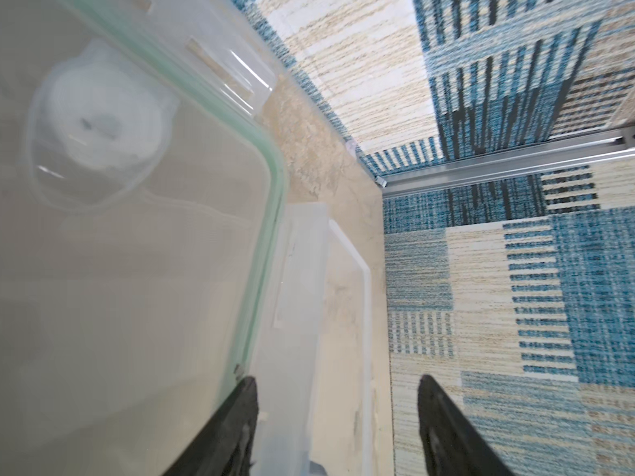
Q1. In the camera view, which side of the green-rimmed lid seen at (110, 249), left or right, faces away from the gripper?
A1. left

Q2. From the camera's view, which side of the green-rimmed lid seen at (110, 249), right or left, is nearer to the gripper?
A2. right

